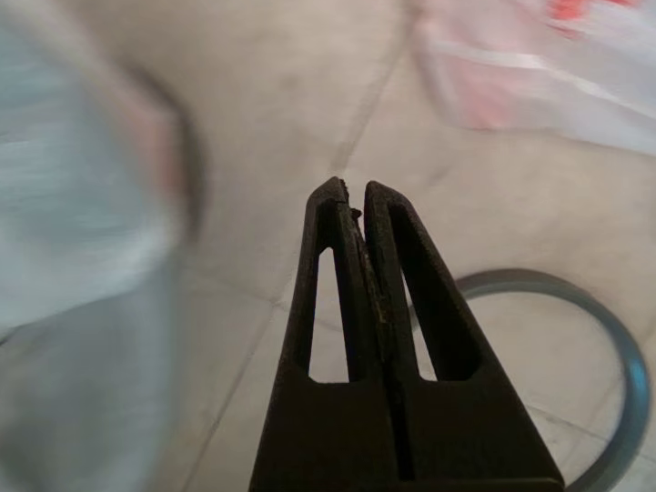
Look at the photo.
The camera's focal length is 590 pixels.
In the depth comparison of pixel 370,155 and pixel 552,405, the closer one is pixel 370,155.
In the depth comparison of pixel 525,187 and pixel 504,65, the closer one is pixel 504,65.
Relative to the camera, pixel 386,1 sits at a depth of 42 centimeters.
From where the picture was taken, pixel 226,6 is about 42 centimeters away.
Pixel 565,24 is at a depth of 37 centimeters.
